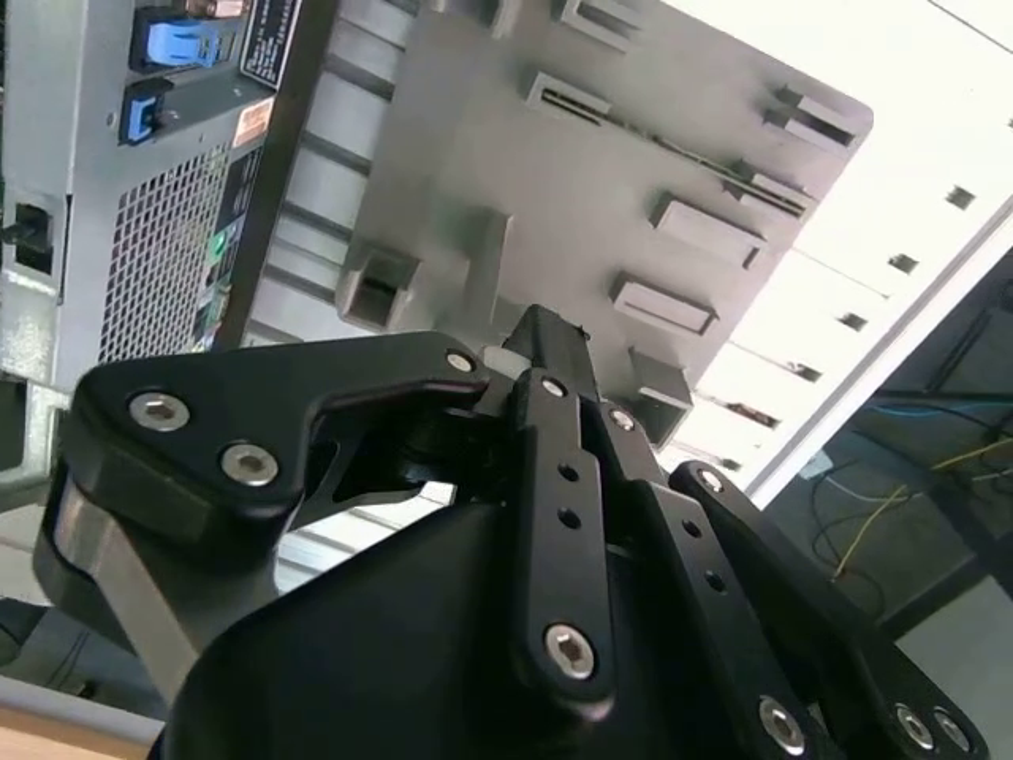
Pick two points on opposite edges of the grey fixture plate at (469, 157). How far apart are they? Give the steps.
Physical size: about 21.6 cm
Edges: (385, 121), (788, 246)
Size in the image = sqrt((788 - 385)^2 + (246 - 121)^2) = 422 px
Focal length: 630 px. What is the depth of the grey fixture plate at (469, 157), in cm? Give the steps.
Distance from the camera = focal length * physical size / size in the image = 630 * 21.6 / 422 = 32.2 cm
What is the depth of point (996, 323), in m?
1.167
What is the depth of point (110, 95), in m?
0.162
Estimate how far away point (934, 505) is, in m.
1.378
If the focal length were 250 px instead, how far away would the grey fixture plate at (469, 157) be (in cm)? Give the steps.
Distance from the camera = focal length * physical size / size in the image = 250 * 21.6 / 422 = 12.8 cm
